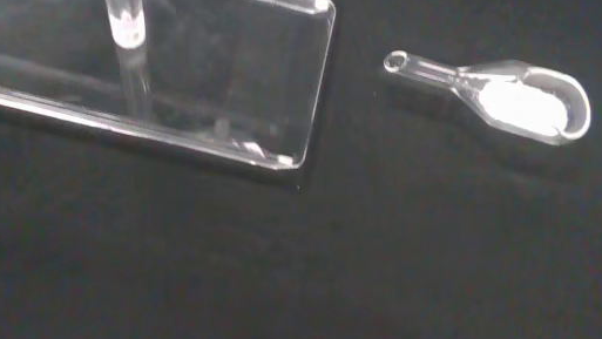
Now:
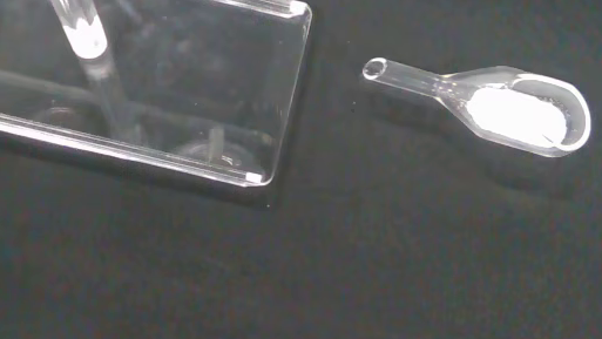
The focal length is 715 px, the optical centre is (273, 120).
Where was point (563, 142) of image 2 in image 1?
[566, 131]
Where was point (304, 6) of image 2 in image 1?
[328, 2]
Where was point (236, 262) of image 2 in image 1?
[270, 239]
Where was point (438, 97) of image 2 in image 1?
[453, 89]
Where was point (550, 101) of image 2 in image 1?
[553, 93]
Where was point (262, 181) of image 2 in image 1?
[293, 164]
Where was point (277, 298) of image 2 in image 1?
[309, 272]
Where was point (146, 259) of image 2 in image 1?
[187, 237]
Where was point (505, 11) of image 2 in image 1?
[511, 9]
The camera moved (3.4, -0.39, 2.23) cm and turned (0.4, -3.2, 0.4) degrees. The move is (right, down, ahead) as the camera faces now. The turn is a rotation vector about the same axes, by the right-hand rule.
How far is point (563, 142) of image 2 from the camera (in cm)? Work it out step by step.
Match in image 1: (566, 131)
Lens distortion: small
Corrected for the turn = (566, 131) rotated by (-0.4, 3.2, -0.4) degrees = (614, 134)
Parallax in x = 614 − 563 = 51 px
Pixels from centre = 614 − 273 = 341 px
Depth = (focal length × move right − pixels from centre × move ahead) / parallax = (715 × 3.4 − 341 × 2.23) / 51 = (2431 − 760.43) / 51 = 1670.57 / 51 = 32.8 cm
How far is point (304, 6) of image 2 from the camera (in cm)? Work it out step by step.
Match in image 1: (328, 2)
Lens distortion: small
Corrected for the turn = (328, 2) rotated by (-0.4, 3.2, -0.4) degrees = (367, 6)
Parallax in x = 367 − 304 = 63 px
Pixels from centre = 367 − 273 = 94 px
Depth = (focal length × move right − pixels from centre × move ahead) / parallax = (715 × 3.4 − 94 × 2.23) / 63 = (2431 − 209.62) / 63 = 2221.38 / 63 = 35.3 cm
